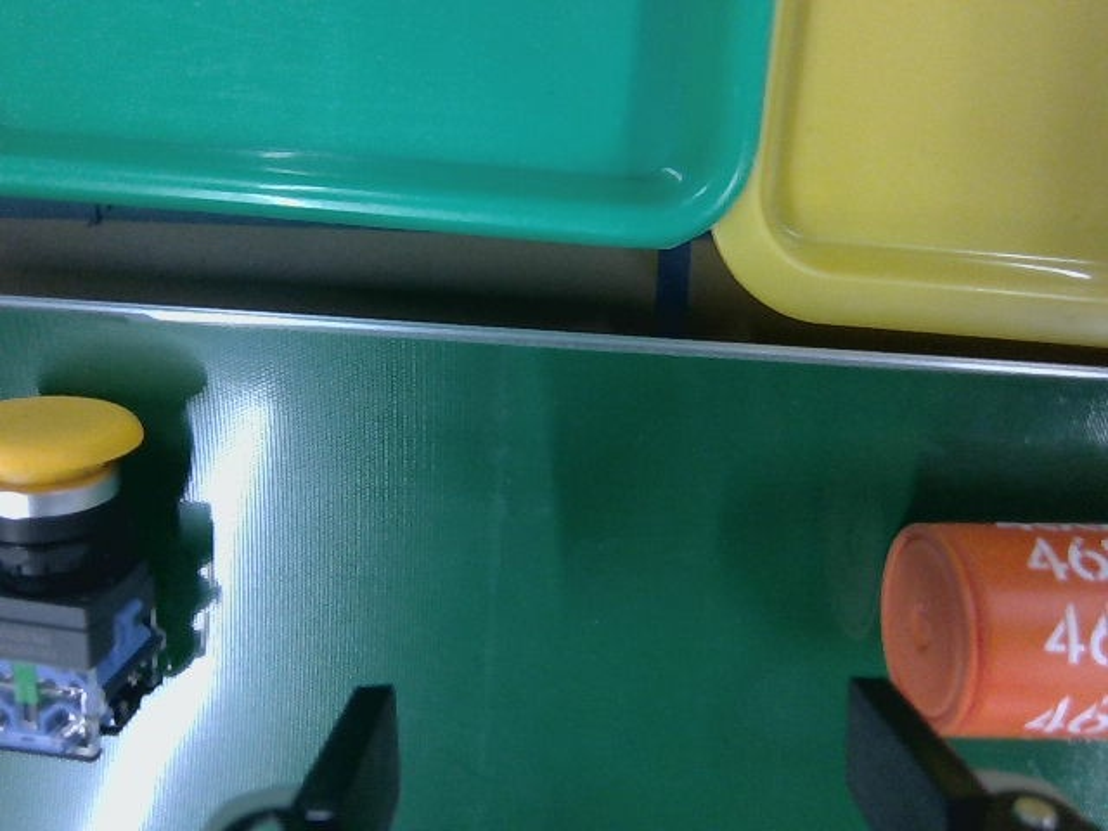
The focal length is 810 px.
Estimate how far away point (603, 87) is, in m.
0.240
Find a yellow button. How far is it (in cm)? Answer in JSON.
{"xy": [61, 537], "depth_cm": 17.6}
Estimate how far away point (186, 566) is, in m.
0.199
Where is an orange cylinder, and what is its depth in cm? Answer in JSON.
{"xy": [1004, 632], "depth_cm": 16.6}
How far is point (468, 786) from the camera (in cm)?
20.8
